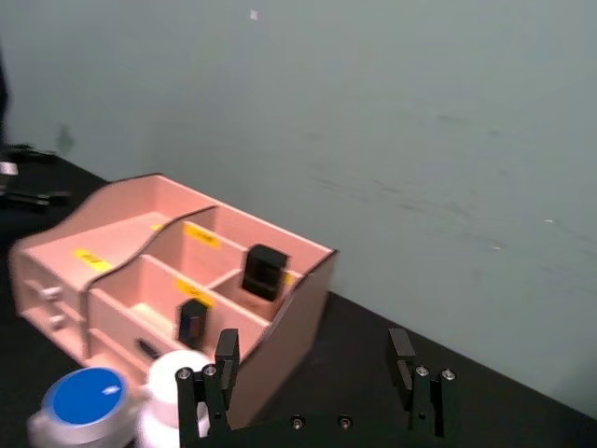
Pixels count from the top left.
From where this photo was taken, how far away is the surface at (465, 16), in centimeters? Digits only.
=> 40.3
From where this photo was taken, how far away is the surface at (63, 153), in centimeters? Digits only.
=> 84.9
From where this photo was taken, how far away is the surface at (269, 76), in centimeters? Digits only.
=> 54.0
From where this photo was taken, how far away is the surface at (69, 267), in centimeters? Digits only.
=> 36.6
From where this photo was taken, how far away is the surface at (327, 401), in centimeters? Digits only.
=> 38.1
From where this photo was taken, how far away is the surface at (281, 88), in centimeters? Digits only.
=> 53.6
